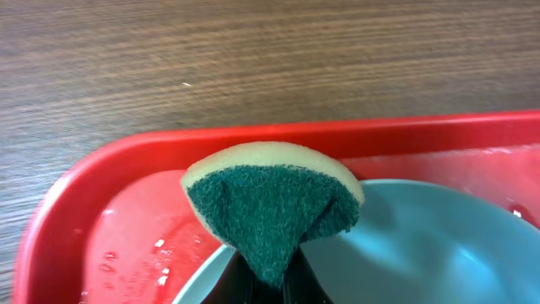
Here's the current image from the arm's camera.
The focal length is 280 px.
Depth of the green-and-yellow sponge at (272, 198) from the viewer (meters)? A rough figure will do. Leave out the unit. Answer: 0.07
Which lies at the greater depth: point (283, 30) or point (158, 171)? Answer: point (283, 30)
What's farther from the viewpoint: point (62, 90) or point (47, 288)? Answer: point (62, 90)
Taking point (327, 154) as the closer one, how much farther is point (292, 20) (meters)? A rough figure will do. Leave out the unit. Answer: 0.02
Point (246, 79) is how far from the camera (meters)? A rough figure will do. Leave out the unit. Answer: 0.13
